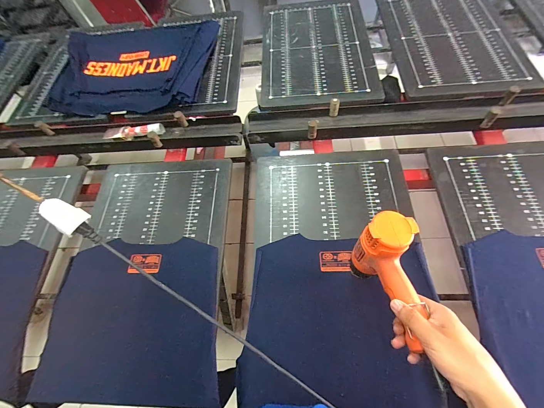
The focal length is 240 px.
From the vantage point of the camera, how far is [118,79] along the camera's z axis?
0.93 metres

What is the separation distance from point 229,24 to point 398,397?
4.542 ft

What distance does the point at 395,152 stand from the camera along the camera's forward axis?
26.69 inches

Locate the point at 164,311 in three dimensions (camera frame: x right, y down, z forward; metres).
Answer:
(-0.325, 0.325, 0.732)

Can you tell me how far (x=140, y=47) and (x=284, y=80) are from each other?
629 mm

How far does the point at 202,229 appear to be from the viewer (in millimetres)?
651

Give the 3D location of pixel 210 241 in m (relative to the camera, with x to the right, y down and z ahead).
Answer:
(-0.161, 0.099, 0.631)

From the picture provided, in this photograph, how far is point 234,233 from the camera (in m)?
1.46

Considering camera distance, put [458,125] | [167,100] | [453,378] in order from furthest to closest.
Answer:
[167,100], [458,125], [453,378]

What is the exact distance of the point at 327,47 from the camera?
3.015ft

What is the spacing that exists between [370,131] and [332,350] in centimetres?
62.3

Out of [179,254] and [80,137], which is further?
[80,137]

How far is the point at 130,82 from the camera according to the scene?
903 millimetres

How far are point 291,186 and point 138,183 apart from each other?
0.46 metres

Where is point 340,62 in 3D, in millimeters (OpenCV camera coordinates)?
(245, -512, 874)

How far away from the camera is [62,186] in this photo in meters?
0.75

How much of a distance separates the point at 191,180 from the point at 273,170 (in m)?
0.25

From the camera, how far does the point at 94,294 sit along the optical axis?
26.11 inches

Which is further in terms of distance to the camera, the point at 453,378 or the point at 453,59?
the point at 453,59

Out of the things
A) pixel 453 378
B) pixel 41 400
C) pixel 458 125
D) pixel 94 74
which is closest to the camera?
pixel 453 378

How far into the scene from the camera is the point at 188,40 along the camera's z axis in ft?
3.15

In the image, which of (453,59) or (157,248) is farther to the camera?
(453,59)

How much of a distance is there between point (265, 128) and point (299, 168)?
18.3 centimetres
